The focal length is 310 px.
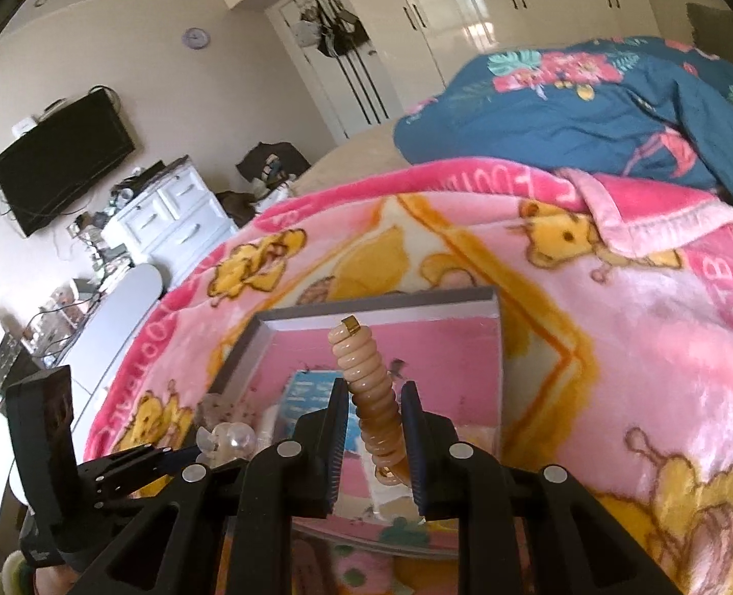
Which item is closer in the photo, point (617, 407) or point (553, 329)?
point (617, 407)

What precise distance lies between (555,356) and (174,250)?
1.536 metres

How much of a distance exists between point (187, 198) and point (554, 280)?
1.623 metres

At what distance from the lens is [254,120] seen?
7.178ft

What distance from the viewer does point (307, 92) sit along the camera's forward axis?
2.818 meters

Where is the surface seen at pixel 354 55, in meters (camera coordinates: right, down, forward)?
(-0.136, -2.437, 2.449)

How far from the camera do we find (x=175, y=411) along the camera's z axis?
1.254 feet

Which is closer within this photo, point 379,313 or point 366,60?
point 379,313

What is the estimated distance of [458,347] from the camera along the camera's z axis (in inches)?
11.09

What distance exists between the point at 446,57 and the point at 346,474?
8.589 feet

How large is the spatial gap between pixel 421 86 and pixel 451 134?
2133 millimetres

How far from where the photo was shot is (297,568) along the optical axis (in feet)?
0.529

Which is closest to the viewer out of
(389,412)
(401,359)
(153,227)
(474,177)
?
(389,412)

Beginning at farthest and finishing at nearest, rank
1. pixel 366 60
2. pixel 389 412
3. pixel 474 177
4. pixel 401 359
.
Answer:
pixel 366 60, pixel 474 177, pixel 401 359, pixel 389 412

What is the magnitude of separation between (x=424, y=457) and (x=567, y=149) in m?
0.453

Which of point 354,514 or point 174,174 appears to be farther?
point 174,174

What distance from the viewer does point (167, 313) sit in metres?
0.549

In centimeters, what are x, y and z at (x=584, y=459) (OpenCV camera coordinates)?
(15.2, 11.2, 15.8)

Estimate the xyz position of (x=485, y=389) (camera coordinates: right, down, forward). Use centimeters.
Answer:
(9.9, 7.6, 23.9)

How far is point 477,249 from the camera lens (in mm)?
367

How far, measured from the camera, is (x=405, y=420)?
0.096 m

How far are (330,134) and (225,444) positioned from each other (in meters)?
3.567

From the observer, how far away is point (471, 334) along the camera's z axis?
0.287 meters
